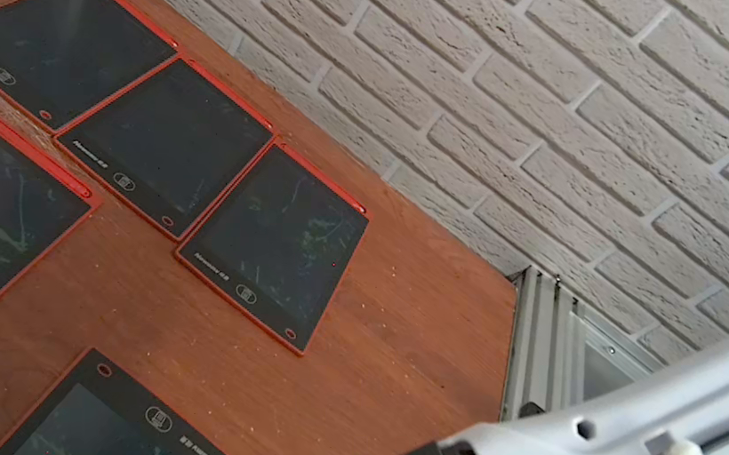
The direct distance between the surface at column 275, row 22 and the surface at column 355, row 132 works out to 162 millimeters.
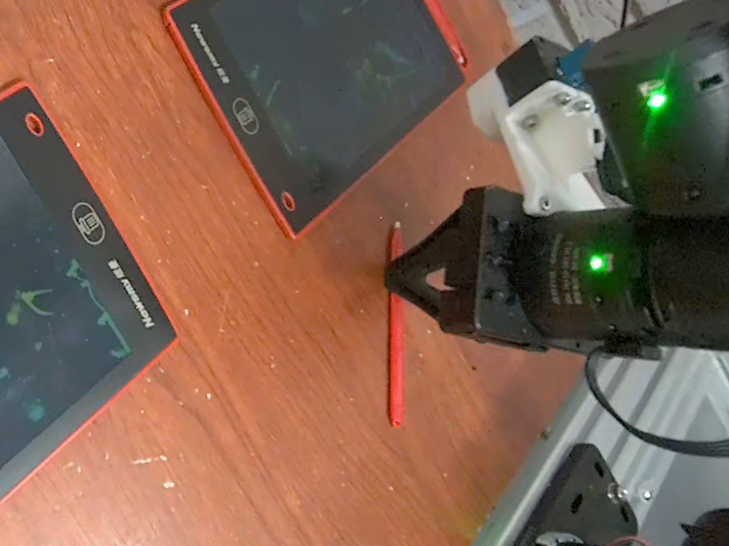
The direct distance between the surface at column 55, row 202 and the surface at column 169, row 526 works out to 153 millimeters.
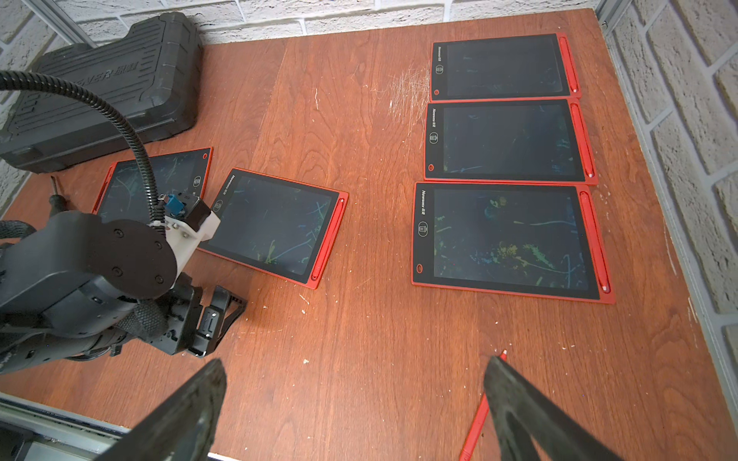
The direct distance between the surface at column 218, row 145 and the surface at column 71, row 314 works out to 359 millimeters.
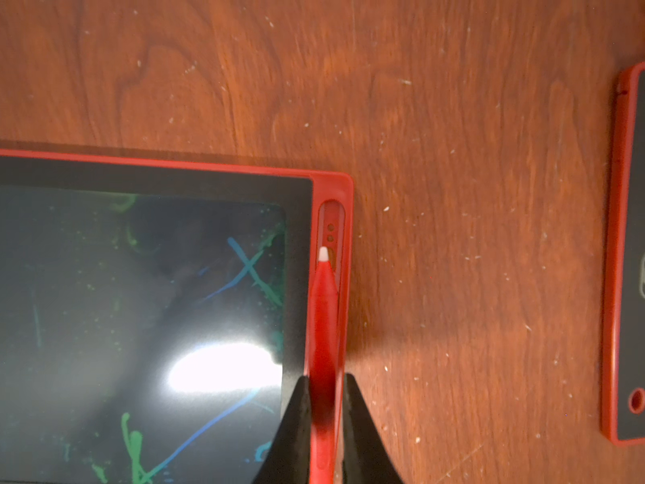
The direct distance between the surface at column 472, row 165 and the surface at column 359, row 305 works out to 66 millimeters.
